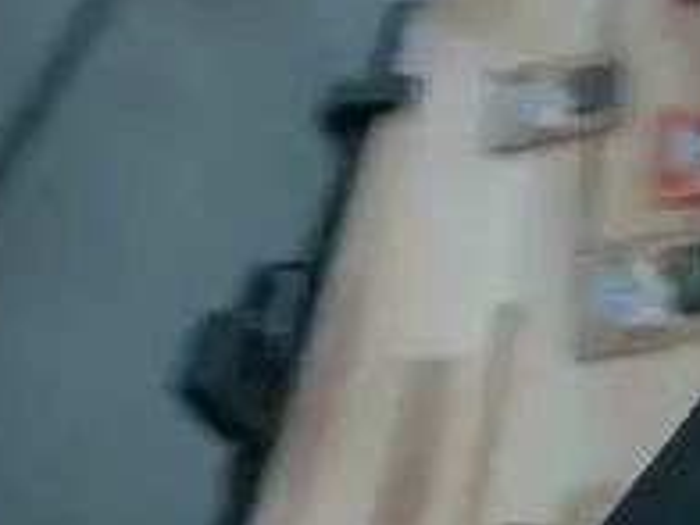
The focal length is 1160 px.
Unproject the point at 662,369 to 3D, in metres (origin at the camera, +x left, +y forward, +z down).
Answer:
(-0.133, 0.484, 0.046)

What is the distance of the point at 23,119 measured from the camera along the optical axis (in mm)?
2595

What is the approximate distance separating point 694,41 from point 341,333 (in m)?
0.246

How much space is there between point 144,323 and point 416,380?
147.3 centimetres

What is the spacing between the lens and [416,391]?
54.0 cm

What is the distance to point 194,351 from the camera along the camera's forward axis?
53.8 centimetres

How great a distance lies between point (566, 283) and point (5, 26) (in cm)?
258.2

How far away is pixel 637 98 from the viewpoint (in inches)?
23.76

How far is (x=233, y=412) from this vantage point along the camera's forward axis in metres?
0.536

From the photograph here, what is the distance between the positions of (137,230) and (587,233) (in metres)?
1.668

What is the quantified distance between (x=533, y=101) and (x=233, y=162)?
1530 mm

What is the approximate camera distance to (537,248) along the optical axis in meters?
0.563

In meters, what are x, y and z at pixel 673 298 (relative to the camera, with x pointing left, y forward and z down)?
(-0.143, 0.502, 0.016)

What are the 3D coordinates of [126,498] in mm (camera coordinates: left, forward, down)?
(294, 1734, 326)

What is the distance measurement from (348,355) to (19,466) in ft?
4.660

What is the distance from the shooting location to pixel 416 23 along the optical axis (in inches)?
29.08

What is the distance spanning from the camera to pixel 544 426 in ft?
1.620

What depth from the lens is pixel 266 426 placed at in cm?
54.9
